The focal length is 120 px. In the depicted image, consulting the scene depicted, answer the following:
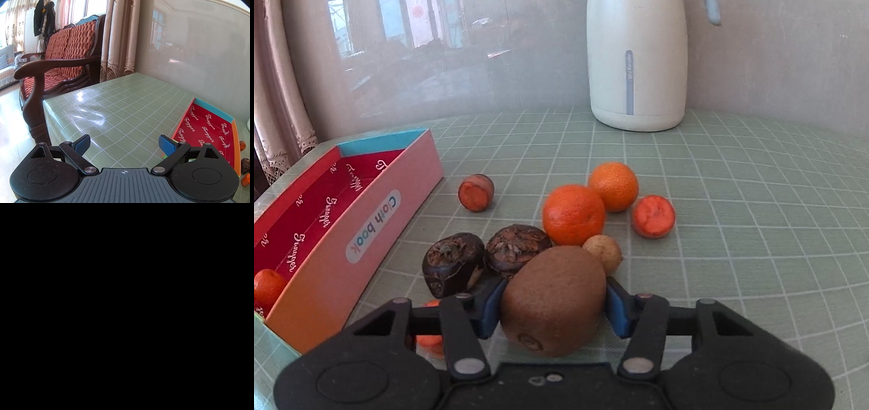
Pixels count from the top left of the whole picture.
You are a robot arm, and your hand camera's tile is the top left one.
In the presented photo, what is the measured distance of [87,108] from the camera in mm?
318

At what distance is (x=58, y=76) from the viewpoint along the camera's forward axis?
0.997 meters

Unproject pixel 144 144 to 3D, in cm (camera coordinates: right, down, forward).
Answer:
(4.1, 7.6, 23.8)

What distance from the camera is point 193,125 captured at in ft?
0.988

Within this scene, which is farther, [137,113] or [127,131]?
[137,113]

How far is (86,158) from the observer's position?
193 millimetres

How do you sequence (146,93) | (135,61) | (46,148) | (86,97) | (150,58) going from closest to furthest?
1. (46,148)
2. (86,97)
3. (146,93)
4. (150,58)
5. (135,61)

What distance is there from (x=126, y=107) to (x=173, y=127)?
14.4 centimetres

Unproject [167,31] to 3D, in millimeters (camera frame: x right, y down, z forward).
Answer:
(229, -413, 498)

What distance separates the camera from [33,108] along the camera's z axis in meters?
0.521

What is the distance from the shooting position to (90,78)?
0.771 metres

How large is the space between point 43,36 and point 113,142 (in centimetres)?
239.2

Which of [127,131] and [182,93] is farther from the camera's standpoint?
[182,93]

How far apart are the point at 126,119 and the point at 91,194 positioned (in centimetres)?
25.8

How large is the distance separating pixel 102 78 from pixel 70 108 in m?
0.452

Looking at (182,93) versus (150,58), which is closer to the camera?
(182,93)

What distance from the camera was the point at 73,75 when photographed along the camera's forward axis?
845 mm

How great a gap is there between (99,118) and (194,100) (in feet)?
0.945

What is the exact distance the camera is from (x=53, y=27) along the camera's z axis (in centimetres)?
131.7

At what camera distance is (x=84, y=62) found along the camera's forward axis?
0.652m

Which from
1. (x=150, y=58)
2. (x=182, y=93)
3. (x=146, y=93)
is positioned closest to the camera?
(x=146, y=93)

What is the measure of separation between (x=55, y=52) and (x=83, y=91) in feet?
3.930

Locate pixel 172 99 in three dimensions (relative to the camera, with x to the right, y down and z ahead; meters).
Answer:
(0.185, -0.033, 0.426)
